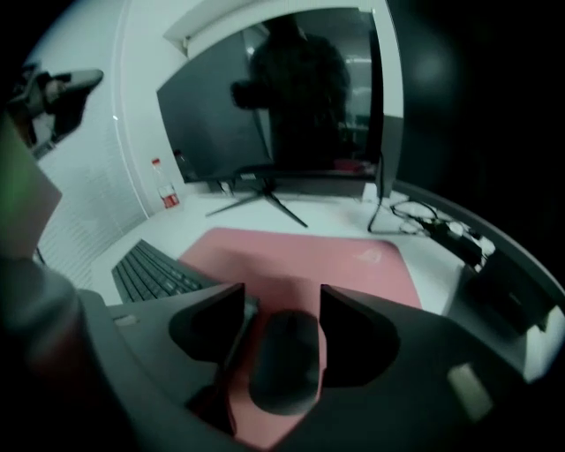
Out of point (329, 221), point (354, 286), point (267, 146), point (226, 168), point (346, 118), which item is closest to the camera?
point (354, 286)

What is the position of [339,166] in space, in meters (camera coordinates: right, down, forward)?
(0.116, -0.115, 0.248)

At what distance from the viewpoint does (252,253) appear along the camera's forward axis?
0.240 m

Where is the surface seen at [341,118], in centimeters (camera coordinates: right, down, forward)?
(10.6, -18.9, 19.3)

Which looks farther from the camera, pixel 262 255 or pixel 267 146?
pixel 267 146

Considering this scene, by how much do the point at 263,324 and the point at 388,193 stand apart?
1.487 feet

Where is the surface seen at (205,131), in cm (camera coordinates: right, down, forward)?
(-20.8, -24.5, 28.8)

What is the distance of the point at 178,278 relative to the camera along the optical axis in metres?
0.172

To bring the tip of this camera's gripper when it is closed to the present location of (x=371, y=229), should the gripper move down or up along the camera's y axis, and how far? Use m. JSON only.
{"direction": "up", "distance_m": 0.040}

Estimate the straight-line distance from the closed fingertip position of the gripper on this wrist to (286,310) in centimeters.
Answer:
7.2

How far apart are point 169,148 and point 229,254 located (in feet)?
2.396

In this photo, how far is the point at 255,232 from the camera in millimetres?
294

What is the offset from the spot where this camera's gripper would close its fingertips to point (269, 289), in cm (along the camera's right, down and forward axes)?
(-1.1, 4.1, 7.1)

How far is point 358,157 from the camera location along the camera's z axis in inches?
8.86

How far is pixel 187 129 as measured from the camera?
11.63 inches

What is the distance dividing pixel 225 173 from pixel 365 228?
39.1 centimetres

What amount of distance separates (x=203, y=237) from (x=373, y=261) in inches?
14.25

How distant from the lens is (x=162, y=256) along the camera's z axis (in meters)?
0.214

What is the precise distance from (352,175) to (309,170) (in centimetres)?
9.1

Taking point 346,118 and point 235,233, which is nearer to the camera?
point 346,118

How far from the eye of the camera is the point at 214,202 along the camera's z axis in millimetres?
493

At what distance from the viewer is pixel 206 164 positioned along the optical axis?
355 millimetres

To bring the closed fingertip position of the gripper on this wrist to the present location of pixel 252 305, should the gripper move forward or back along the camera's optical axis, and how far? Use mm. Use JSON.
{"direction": "forward", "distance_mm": 35}

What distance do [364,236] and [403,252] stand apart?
3.32 inches

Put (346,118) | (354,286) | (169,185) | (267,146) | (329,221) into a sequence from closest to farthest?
(354,286)
(346,118)
(267,146)
(329,221)
(169,185)

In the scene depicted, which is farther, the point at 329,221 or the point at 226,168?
the point at 226,168

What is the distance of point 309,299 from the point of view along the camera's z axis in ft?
0.520
